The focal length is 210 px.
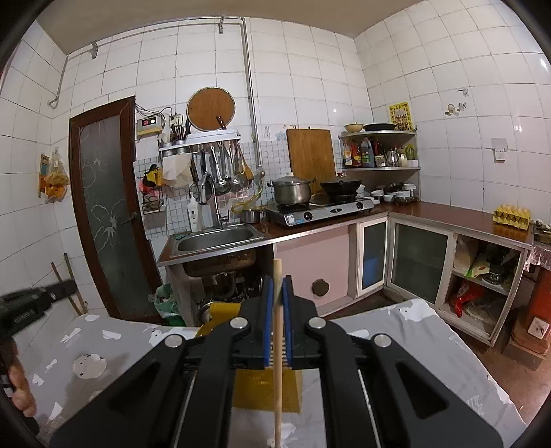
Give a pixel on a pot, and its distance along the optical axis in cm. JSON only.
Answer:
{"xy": [293, 193], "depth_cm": 129.7}

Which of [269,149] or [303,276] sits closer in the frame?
[303,276]

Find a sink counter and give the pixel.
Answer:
(220, 241)

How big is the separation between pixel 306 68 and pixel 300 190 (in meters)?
1.269

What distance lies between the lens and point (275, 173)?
64.40 inches

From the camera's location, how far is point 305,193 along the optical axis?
51.80 inches

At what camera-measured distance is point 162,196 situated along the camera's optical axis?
1.364 metres

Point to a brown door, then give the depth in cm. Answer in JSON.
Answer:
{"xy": [103, 193], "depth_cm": 119.7}

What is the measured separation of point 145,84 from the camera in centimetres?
112.4

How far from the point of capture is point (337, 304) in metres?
1.428

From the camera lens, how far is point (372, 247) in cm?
139.8

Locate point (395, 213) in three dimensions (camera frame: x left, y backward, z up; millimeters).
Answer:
(-842, -1332, 90)

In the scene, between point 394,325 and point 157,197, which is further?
point 157,197

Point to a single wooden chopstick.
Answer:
(277, 372)

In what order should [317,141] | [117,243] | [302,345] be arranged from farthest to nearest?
[317,141], [117,243], [302,345]

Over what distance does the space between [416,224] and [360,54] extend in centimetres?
200.9

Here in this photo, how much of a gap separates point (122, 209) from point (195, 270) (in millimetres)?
826

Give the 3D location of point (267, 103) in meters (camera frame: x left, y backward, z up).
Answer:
(0.071, -1.503, 0.980)

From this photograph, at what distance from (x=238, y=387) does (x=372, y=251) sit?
1.394 metres

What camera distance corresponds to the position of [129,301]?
139.6cm

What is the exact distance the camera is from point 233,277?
52.94 inches
